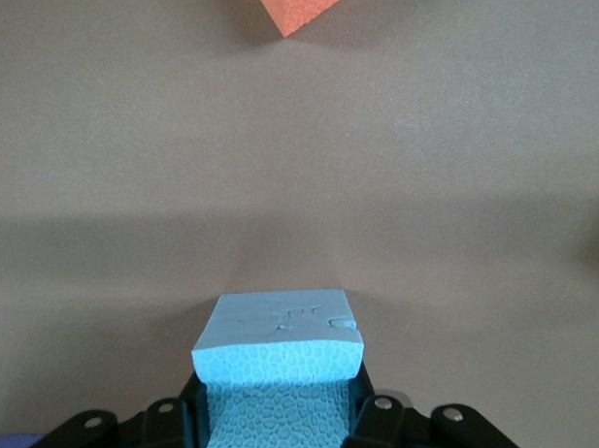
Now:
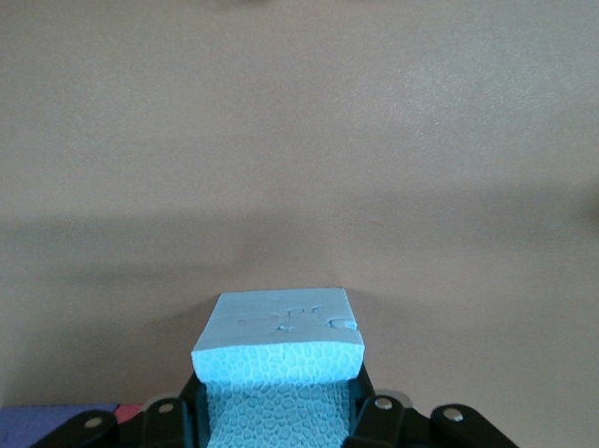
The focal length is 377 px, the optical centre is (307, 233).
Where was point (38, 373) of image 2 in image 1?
[29, 402]
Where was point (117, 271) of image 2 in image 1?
[111, 304]
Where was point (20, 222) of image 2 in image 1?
[17, 255]
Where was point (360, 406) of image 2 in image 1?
on the gripper
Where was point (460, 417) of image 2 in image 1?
on the gripper
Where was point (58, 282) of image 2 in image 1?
[53, 314]
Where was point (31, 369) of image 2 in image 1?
[23, 398]
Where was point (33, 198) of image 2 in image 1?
[31, 232]
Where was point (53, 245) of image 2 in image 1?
[49, 278]
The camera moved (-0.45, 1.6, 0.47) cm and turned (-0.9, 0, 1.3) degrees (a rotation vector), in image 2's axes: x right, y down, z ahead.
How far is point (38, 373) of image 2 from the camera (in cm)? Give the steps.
Match in image 1: (29, 402)
Lens distortion: small
Corrected for the turn = (29, 402) rotated by (0.9, 0, -1.3) degrees = (35, 401)
Parallax in y = 401 - 373 = 28 px
Pixels from centre = 401 - 233 = 168 px
Depth = (focal length × move down - pixels from centre × move ahead) / parallax = (377 × 1.6 - 168 × 0.47) / 28 = (603.2 - 78.96) / 28 = 524.24 / 28 = 18.7 cm
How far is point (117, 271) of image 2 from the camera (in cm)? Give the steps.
Match in image 1: (111, 304)
Lens distortion: small
Corrected for the turn = (111, 304) rotated by (0.9, 0, -1.3) degrees = (113, 302)
Parallax in y = 302 - 271 = 31 px
Pixels from centre = 302 - 233 = 69 px
Depth = (focal length × move down - pixels from centre × move ahead) / parallax = (377 × 1.6 - 69 × 0.47) / 31 = (603.2 - 32.43) / 31 = 570.77 / 31 = 18.4 cm
